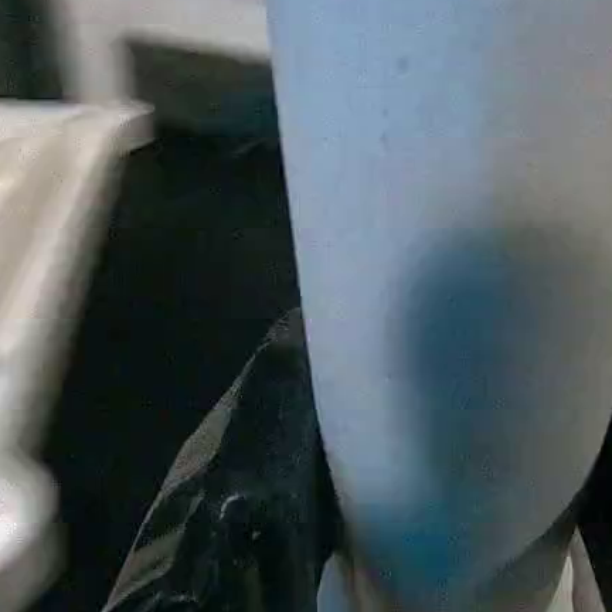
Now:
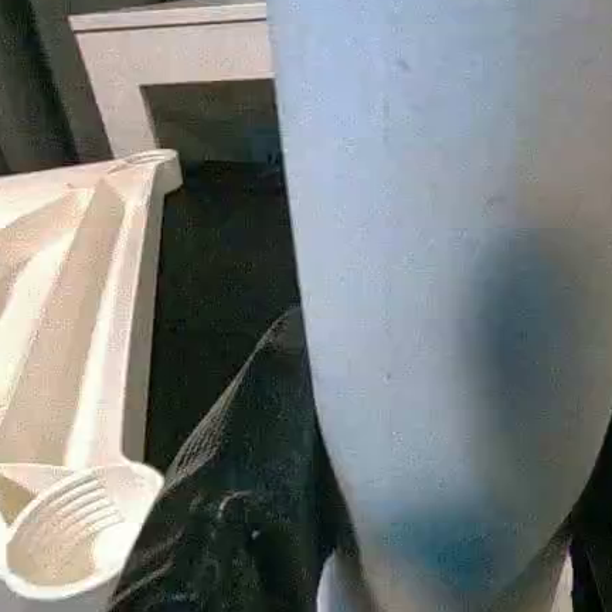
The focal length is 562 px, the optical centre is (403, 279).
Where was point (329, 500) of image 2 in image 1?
on the gripper
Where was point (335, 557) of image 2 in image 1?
on the gripper
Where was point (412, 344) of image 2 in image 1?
moved
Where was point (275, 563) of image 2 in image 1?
on the gripper
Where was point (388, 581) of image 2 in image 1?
out of view
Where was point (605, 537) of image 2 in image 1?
on the gripper
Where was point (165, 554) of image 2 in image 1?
on the gripper
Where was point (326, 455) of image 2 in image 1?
on the gripper
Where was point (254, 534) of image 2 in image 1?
on the gripper
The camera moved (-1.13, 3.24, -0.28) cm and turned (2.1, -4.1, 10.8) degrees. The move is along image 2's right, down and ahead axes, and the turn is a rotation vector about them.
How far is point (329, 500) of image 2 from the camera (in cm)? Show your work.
Same point in image 1: it moves with the camera, so can't triangulate
Depth ≈ 7.6 cm
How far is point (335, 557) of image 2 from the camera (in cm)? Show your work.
Same point in image 1: it moves with the camera, so can't triangulate
Depth ≈ 8.2 cm
